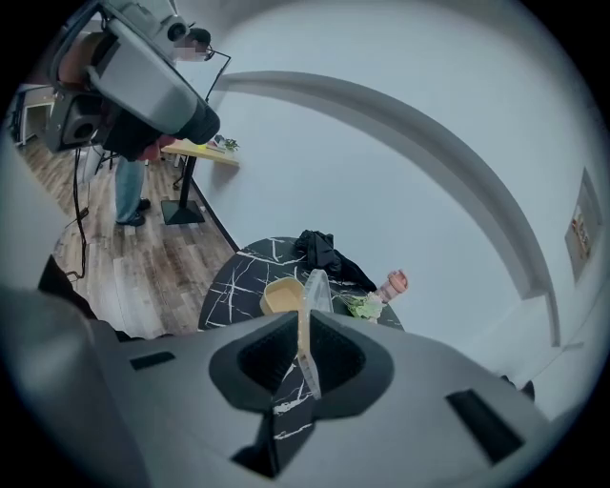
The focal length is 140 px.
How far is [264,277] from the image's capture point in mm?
352

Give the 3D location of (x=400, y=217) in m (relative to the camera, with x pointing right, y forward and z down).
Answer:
(0.450, 0.597, -0.114)

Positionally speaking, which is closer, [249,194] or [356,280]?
[356,280]

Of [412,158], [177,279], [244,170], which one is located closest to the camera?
[412,158]

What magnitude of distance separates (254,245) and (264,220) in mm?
647

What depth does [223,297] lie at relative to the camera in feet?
0.829

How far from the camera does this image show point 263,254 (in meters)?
0.416

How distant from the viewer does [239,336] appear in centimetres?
6.6

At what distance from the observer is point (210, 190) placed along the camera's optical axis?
1.404m

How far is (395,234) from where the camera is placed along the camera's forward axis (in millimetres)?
622

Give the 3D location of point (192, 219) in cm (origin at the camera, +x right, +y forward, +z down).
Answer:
(-114.7, 123.9, -22.8)

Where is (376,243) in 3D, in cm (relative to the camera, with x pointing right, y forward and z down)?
(35.9, 67.2, 0.7)

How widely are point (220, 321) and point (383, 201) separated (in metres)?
0.747

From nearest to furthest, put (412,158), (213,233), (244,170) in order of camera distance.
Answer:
(412,158) → (244,170) → (213,233)

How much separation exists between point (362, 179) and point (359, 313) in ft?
1.968

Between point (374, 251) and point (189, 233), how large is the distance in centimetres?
149.0

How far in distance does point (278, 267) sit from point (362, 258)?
19.27 inches

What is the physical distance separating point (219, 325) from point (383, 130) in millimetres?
946

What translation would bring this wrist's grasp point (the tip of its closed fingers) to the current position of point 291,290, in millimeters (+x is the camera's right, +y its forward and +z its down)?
(-28, 249, 70)

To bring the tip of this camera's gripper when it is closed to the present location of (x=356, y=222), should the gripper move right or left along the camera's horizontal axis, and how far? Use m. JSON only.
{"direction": "right", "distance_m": 0.274}

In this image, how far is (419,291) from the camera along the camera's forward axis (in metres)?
0.589

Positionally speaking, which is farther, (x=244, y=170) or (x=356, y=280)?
(x=244, y=170)

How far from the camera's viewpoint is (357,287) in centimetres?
58.6

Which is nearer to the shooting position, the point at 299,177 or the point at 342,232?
the point at 342,232

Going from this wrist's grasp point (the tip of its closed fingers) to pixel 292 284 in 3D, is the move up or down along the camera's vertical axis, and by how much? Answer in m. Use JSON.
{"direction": "down", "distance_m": 0.053}

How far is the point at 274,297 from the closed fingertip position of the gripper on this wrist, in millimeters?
237

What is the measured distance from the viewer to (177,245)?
0.960 metres
